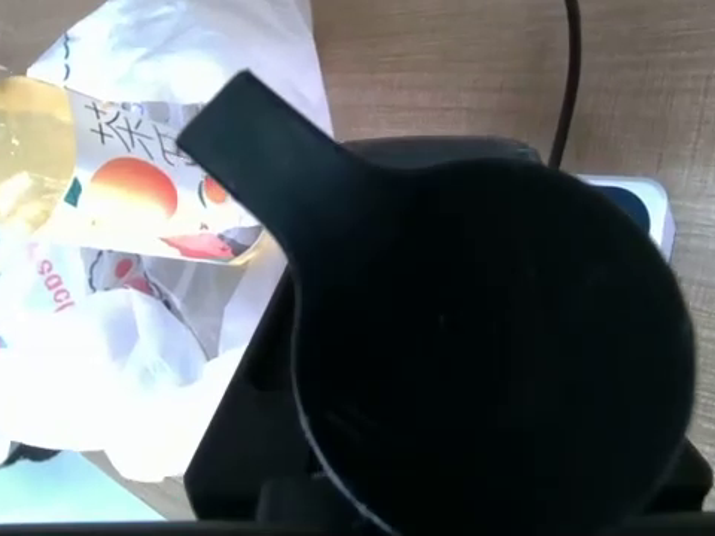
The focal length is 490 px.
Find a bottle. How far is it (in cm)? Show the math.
Position in the image: (72, 171)
Endpoints: (58, 240), (87, 97)
Span in pixels = sqrt((87 - 58)^2 + (240 - 97)^2) = 146 px
Physical span: about 6.5 cm
Depth = focal length * physical span / span in pixels = 490 * 6.5 / 146 = 21.8 cm
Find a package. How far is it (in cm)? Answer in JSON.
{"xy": [102, 337], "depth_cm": 32.9}
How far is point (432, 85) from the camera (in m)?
0.27
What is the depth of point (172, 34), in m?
0.26
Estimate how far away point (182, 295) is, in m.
0.33
